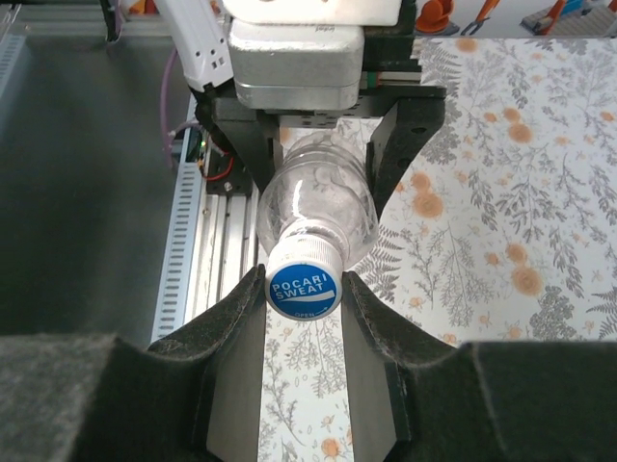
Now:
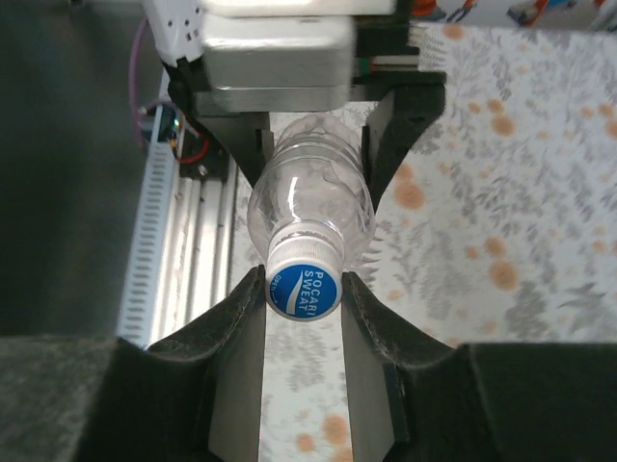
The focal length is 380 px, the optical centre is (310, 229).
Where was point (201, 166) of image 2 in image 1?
[226, 183]
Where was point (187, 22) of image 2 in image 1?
[213, 51]
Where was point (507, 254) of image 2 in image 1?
[530, 259]
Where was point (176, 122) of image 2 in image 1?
[203, 143]
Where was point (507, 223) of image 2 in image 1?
[528, 229]
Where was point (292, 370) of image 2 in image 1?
[317, 376]
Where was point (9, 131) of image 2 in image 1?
[54, 157]
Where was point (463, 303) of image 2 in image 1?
[486, 309]
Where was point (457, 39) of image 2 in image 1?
[471, 52]
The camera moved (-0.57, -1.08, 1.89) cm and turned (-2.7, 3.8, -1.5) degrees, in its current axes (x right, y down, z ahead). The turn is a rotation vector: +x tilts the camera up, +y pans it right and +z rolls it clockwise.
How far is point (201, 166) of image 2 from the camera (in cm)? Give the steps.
Match in image 1: (226, 183)
Lens distortion: small
With the camera's turn undone = (226, 183) rotated by (2.7, -3.8, 1.5) degrees = (200, 161)
Parallax in y = 161 - 166 = -5 px, too small to triangulate
Depth: about 54.6 cm
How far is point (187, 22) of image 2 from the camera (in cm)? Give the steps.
Match in image 1: (213, 51)
Lens distortion: small
With the camera's turn undone = (213, 51) rotated by (2.7, -3.8, 1.5) degrees = (188, 22)
Parallax in x = 188 - 187 = 1 px, too small to triangulate
Depth: about 41.2 cm
